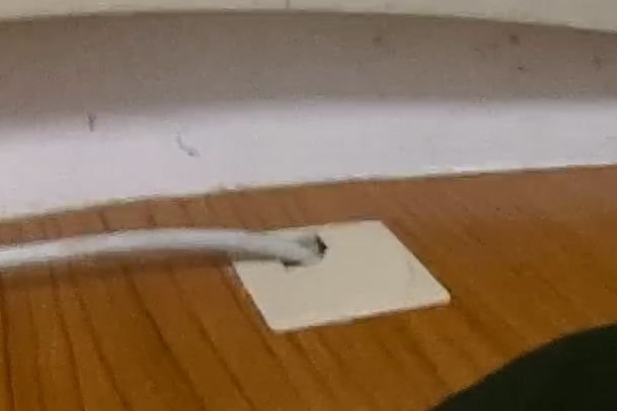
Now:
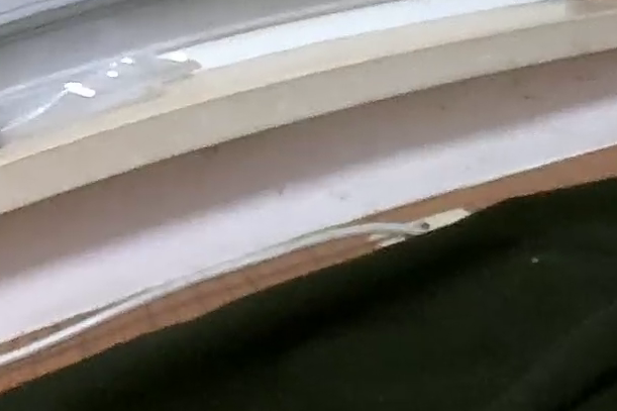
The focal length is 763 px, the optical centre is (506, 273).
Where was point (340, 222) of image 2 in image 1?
[176, 199]
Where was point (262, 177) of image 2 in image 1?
[63, 90]
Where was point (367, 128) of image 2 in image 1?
[260, 49]
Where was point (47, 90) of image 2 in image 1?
out of view
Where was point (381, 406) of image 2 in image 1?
out of view
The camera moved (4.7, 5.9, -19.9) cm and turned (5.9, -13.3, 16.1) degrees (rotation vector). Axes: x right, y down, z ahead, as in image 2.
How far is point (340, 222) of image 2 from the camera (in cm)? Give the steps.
Match in image 1: (176, 199)
Lens distortion: too large to triangulate
Depth by eye ≈ 49.9 cm
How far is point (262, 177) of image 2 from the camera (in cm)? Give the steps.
Match in image 1: (63, 90)
Lens distortion: too large to triangulate
Depth by eye ≈ 46.2 cm
